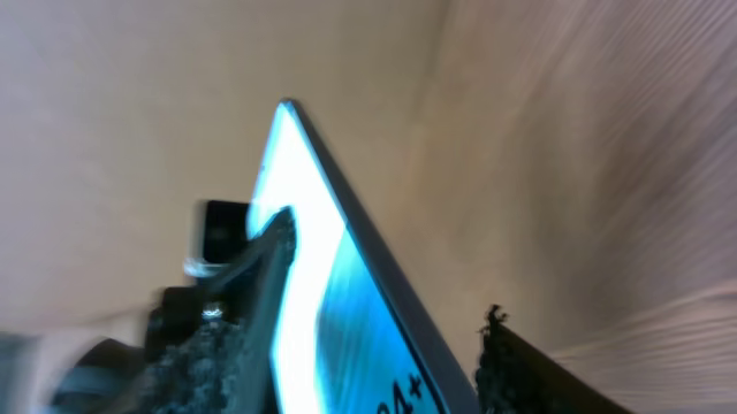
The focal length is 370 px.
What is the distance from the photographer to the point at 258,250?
132mm

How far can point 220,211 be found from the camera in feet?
0.75

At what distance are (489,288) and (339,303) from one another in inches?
17.38

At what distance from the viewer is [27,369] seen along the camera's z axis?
66.3 cm

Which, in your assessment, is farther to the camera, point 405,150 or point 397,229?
point 397,229

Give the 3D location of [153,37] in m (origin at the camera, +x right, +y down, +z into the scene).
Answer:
(-0.202, -0.160, 0.353)

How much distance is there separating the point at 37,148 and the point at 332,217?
44.2cm

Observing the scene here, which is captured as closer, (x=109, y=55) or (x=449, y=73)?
(x=109, y=55)

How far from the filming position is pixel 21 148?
38.6 centimetres

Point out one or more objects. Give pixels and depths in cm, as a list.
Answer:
- slim rectangular blue-teal-screened phone (333,311): 11.0 cm

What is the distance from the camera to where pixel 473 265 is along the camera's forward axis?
524 millimetres

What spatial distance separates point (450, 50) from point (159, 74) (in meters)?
0.33

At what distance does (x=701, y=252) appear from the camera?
25.5 centimetres

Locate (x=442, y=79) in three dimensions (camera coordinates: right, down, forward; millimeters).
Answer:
(99, -161, 478)

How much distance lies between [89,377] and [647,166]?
0.39 meters

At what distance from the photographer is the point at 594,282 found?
344 mm

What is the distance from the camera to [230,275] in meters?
0.15

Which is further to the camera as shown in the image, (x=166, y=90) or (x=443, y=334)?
(x=443, y=334)
